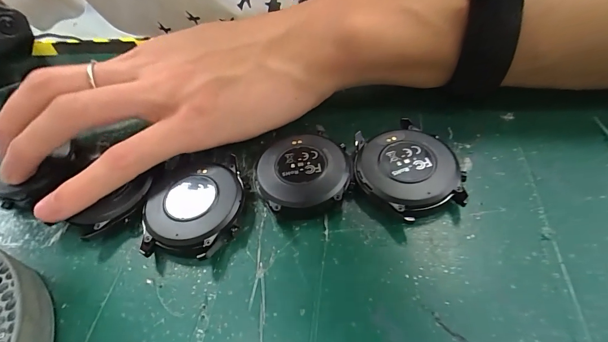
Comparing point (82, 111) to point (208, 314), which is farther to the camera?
point (82, 111)

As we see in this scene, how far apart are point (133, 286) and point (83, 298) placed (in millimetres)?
21

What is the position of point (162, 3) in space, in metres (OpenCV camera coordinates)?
(-0.120, -0.142, 0.284)

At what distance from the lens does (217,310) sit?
127 mm

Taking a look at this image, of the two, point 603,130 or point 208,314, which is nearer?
point 208,314

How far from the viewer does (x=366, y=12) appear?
0.154 metres

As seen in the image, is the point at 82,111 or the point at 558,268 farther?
the point at 82,111

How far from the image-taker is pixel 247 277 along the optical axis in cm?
13.4

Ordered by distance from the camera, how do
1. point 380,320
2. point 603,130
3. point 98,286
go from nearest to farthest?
point 380,320 < point 98,286 < point 603,130

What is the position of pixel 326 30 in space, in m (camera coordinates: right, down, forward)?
(0.010, -0.065, 0.155)

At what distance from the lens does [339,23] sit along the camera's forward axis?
154 mm

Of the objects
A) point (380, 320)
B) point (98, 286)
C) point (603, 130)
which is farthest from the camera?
point (603, 130)

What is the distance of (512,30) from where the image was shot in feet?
0.481

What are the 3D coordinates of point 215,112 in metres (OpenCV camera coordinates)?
(-0.041, -0.027, 0.154)

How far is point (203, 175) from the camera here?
0.156m

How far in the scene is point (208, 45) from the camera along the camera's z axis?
170mm

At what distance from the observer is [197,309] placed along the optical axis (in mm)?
128

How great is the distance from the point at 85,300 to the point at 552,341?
169 mm

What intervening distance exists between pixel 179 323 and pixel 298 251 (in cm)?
5.2

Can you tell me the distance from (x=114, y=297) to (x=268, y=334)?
0.215 ft

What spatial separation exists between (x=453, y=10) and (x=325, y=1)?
0.060m

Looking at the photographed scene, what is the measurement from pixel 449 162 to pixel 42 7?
14.41 inches

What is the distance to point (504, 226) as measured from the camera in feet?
0.448
